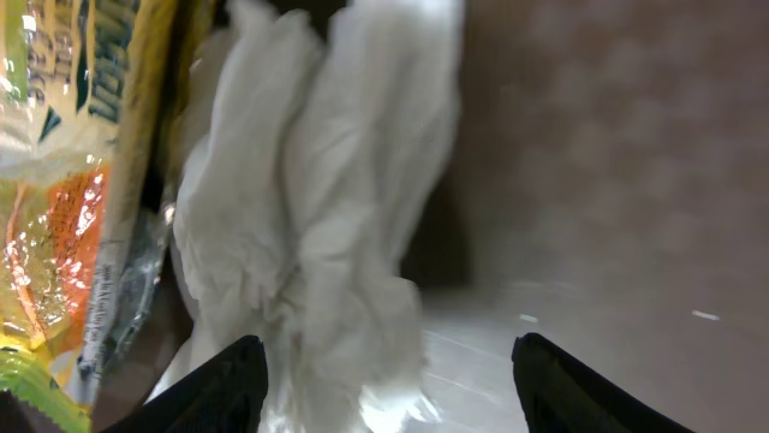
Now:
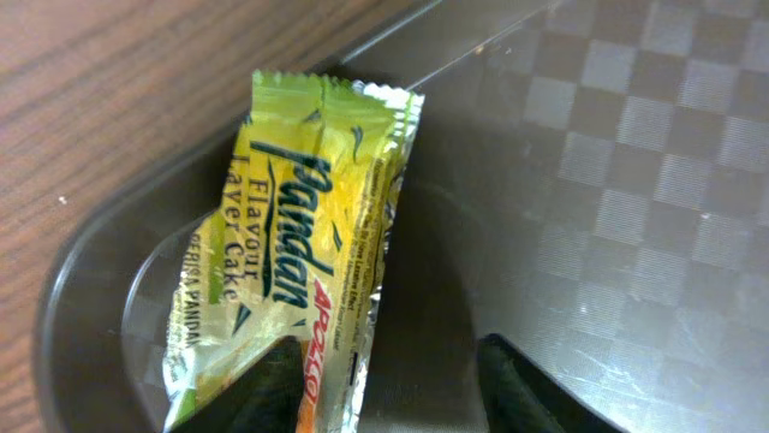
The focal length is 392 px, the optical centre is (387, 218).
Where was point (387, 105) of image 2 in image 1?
out of view
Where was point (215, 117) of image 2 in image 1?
out of view
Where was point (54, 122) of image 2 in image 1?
out of view
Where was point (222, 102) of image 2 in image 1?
out of view
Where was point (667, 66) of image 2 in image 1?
out of view
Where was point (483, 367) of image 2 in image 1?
on the gripper
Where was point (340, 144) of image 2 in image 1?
out of view
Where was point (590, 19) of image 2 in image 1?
out of view
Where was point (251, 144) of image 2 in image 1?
out of view
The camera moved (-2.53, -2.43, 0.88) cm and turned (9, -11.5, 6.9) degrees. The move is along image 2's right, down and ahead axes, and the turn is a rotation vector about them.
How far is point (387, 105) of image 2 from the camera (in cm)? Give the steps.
Match in image 1: out of view, so can't triangulate
Depth by eye ≈ 8.1 cm
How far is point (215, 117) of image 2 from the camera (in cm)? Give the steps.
Match in image 1: out of view, so can't triangulate
Depth by eye ≈ 11.4 cm
